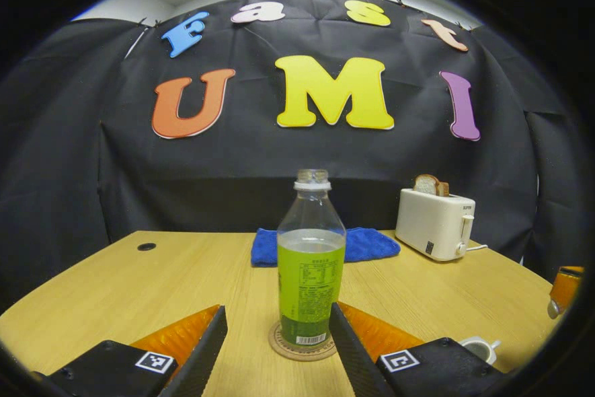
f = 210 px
Tell me the width of the green label in the real world. [cm] No need to be exact. Answer: approx. 5 cm
What's the distance to the round coaster from the camera position (cm)? No need to be exact. Answer: approx. 18 cm
Which has the larger distance to the camera, the blue cloth or the green label? Answer: the blue cloth
